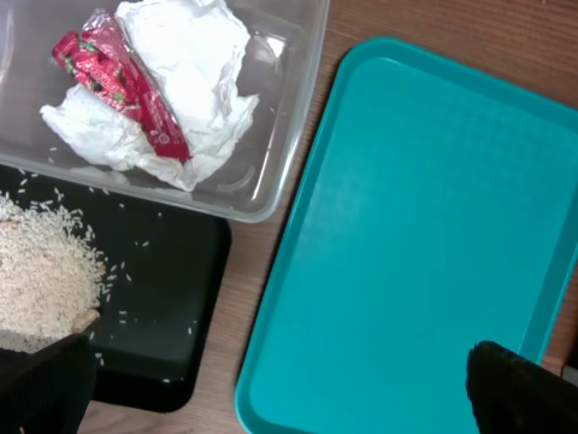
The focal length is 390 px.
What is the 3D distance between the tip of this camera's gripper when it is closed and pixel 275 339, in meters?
0.307

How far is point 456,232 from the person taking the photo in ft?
1.338

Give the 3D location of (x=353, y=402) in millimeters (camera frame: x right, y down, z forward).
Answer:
(67, 191, 404)

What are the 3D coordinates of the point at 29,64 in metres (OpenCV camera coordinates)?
(-0.232, -0.136, 0.343)

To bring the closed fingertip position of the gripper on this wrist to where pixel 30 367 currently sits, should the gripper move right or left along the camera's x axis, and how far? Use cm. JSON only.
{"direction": "left", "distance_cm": 4.7}

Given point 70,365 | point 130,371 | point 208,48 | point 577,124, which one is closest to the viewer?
point 70,365

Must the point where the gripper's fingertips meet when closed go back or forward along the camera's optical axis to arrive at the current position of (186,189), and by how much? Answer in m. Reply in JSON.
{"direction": "forward", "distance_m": 0.241}

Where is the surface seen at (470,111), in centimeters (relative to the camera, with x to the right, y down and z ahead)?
(18.6, -10.8, 40.3)

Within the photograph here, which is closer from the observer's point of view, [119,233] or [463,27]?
[119,233]

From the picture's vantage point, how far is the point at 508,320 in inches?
16.56

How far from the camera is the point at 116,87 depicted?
0.328 m

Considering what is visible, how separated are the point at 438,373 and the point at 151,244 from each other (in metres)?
0.324

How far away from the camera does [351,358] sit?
40.1 centimetres

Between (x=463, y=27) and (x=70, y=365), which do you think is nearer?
(x=70, y=365)

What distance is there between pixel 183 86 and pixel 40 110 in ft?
0.444

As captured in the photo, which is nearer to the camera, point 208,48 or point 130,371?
point 208,48

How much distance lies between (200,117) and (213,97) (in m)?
0.021

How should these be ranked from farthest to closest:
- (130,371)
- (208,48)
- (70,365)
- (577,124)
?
(577,124) → (130,371) → (208,48) → (70,365)

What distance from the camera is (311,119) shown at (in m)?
0.382

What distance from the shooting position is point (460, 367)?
41.7 centimetres

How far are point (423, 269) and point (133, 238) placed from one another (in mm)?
290

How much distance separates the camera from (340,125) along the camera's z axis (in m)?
0.386

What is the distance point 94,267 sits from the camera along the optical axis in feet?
1.183

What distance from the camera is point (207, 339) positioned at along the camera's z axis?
0.381 meters

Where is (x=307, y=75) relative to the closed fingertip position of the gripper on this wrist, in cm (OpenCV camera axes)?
(1.6, -13.5, 18.4)

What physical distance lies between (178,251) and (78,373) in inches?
11.37

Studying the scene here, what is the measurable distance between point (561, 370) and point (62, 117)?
57.2 centimetres
